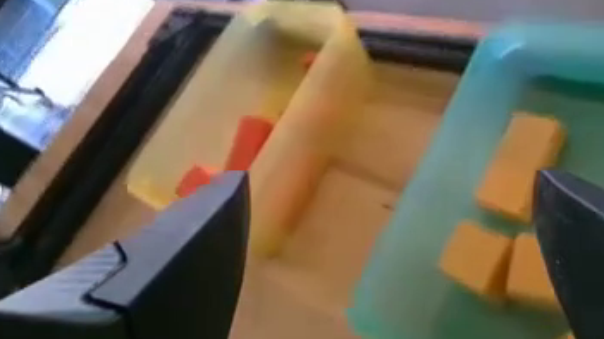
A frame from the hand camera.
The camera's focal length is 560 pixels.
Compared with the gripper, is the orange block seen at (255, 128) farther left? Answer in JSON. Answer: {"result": true}
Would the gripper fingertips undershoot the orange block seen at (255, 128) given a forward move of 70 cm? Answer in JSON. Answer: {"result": false}
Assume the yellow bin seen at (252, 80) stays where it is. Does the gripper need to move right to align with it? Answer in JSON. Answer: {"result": false}
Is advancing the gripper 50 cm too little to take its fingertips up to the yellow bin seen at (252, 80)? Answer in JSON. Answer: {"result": false}
